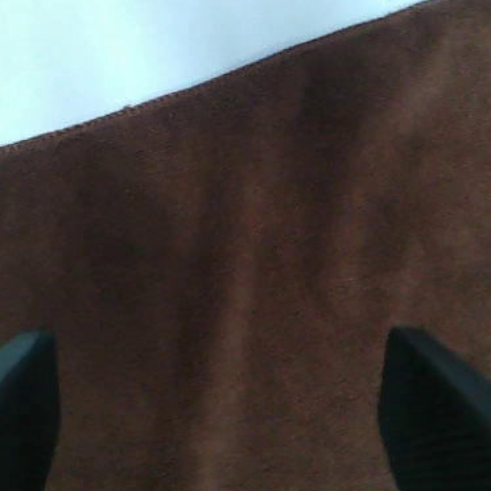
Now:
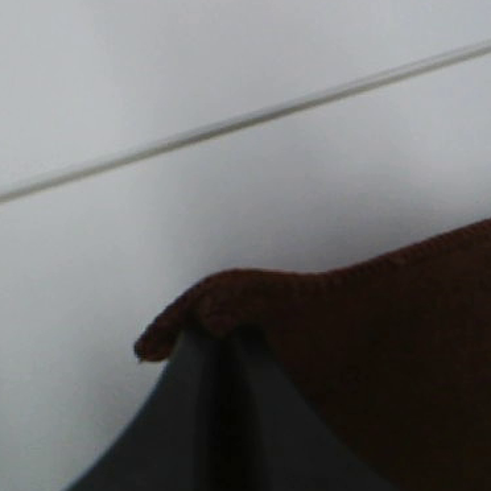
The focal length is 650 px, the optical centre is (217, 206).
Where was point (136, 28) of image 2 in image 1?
out of view
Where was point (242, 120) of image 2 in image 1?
out of view
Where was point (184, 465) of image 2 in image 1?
on the gripper
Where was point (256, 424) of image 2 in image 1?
on the gripper
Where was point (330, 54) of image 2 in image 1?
out of view
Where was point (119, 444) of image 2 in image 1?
on the gripper
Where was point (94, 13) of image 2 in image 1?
out of view
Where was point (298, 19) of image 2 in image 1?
out of view
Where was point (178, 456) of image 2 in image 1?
on the gripper
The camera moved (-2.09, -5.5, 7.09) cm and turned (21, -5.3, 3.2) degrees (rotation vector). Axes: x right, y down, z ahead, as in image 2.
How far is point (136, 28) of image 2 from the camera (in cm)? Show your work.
In image 1: out of view, so can't triangulate
Depth ≈ 23.3 cm
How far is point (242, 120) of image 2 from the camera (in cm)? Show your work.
In image 1: out of view, so can't triangulate
Depth ≈ 21.7 cm
